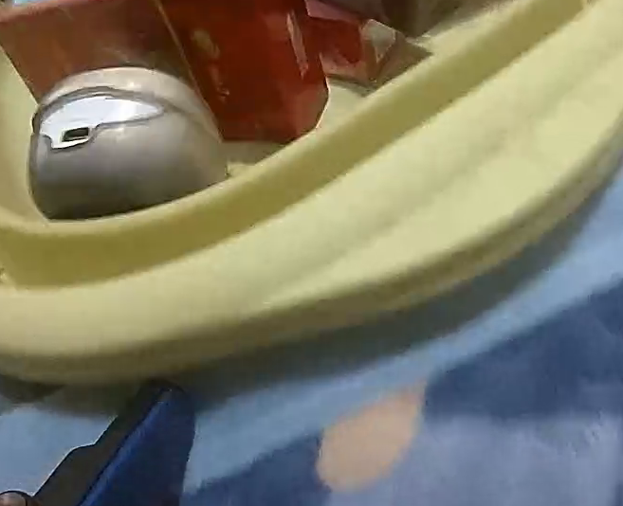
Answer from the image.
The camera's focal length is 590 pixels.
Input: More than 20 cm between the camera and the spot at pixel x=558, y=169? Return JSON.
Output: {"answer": false}
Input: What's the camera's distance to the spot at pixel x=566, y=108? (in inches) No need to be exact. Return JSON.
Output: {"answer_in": 4}
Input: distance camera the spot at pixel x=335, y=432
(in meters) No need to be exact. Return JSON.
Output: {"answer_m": 0.12}
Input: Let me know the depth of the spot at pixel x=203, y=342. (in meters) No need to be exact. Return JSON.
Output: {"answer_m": 0.10}
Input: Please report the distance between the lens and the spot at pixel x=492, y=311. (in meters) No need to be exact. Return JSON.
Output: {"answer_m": 0.13}
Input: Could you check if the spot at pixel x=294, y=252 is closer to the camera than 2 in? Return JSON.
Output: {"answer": false}
